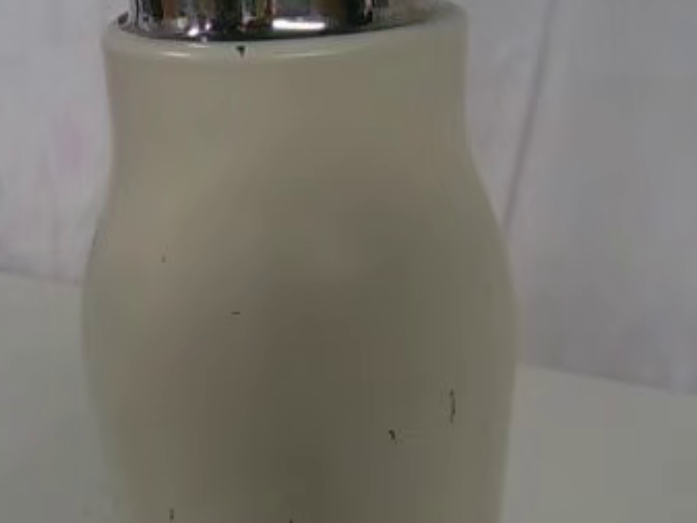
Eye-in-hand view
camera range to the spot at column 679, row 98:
41 cm
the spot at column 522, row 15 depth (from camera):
42 cm
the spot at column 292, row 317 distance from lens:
10 cm
